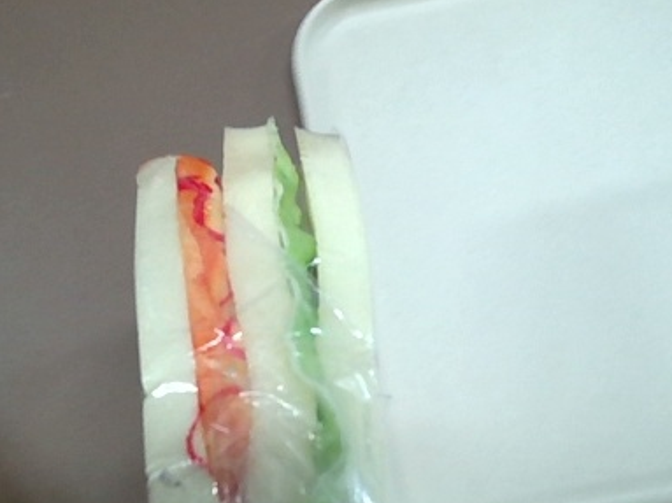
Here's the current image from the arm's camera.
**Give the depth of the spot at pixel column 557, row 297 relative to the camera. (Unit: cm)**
Looks like 31.5 centimeters.

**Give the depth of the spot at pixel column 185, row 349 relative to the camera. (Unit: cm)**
Looks like 11.8 centimeters.

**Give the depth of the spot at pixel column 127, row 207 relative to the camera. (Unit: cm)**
Looks like 33.2 centimeters.

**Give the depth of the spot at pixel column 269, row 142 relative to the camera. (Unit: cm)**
Looks like 14.8 centimeters.

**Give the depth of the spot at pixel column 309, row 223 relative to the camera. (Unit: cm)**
Looks like 13.7 centimeters.

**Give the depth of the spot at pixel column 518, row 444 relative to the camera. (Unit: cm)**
Looks like 31.0 centimeters.

